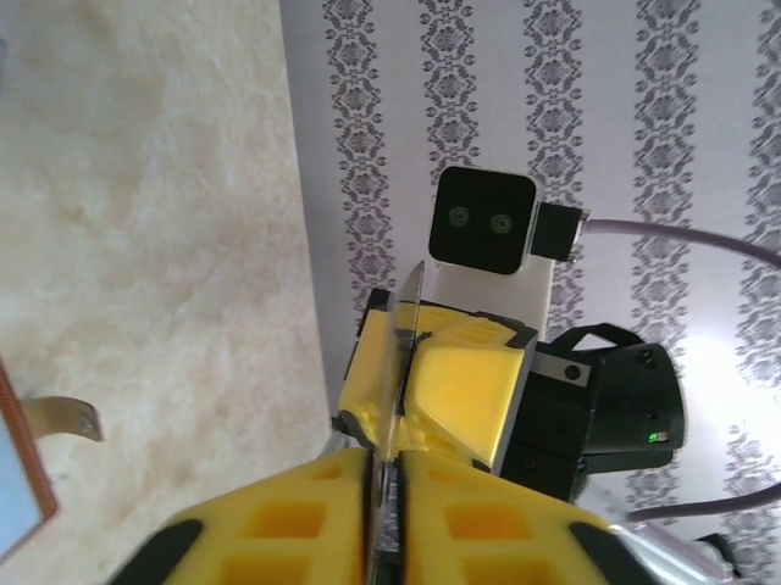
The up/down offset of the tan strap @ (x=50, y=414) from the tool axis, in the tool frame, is 0.095 m down.
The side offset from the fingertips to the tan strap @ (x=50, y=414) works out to 0.178 m to the left.
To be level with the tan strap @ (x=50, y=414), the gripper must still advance 0.128 m.
